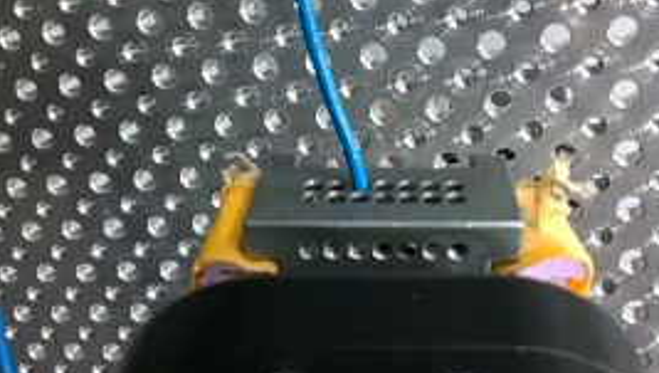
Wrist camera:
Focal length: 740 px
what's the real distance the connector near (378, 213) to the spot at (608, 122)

I'd say 5.9 inches.

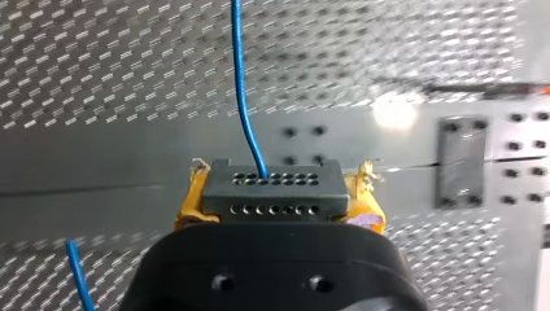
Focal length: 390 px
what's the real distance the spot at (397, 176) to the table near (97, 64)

I'd say 13.4 inches.

